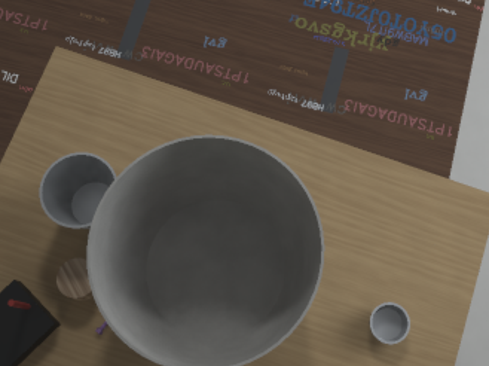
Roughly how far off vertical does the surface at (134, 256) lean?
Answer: 21 degrees
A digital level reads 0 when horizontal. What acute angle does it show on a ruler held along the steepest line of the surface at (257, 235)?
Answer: 0 degrees
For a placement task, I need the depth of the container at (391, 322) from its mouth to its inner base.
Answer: 2cm
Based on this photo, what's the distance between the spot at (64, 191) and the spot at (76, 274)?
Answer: 10cm
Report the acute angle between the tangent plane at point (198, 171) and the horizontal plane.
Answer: 78 degrees
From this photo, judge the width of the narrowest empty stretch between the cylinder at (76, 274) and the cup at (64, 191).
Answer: 3cm
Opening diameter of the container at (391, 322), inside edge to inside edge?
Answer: 4cm
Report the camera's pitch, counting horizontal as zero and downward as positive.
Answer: 77 degrees
